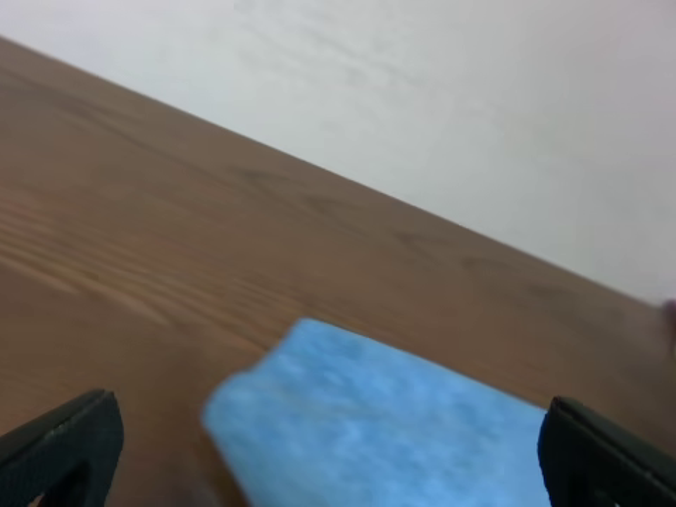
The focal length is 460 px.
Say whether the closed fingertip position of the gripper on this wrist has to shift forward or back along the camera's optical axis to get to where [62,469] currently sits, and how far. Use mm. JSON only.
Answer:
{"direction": "back", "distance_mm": 20}

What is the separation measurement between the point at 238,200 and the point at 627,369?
0.481 m

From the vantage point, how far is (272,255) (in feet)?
1.363

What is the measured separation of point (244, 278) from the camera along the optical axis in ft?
1.235

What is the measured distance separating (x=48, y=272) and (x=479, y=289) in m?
0.431

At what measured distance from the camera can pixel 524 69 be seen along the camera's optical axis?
573 millimetres

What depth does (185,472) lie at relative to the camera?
9.30 inches

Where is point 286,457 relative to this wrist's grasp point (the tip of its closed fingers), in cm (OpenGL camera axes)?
(-2.5, -7.8, -15.5)

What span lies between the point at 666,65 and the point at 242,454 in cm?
66.0

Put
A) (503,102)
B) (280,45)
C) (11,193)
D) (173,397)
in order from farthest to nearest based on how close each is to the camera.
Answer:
(503,102) → (280,45) → (11,193) → (173,397)

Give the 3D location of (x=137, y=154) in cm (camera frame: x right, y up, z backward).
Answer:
(-20.3, 10.0, -45.5)

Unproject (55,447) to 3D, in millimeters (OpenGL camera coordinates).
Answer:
(-46, -32, -73)

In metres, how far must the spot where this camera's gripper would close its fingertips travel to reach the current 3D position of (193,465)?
0.181

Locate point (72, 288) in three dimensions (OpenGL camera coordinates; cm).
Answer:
(-17.5, -2.3, -29.5)

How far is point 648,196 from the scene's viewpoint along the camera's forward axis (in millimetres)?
663

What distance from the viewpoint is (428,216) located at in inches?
25.46

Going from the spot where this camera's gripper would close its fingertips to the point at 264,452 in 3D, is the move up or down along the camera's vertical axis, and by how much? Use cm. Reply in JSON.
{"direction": "down", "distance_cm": 7.4}

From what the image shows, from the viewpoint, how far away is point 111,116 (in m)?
0.492

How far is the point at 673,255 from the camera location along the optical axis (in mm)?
716

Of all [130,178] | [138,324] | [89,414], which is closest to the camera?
[89,414]

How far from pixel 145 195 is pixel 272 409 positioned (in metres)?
0.242

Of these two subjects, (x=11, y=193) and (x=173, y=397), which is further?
(x=11, y=193)

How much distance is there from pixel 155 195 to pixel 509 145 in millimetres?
459

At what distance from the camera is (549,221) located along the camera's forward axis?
2.241ft

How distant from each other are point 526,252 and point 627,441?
66.5 centimetres

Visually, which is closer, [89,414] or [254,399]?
[89,414]

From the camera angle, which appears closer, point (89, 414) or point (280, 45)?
point (89, 414)
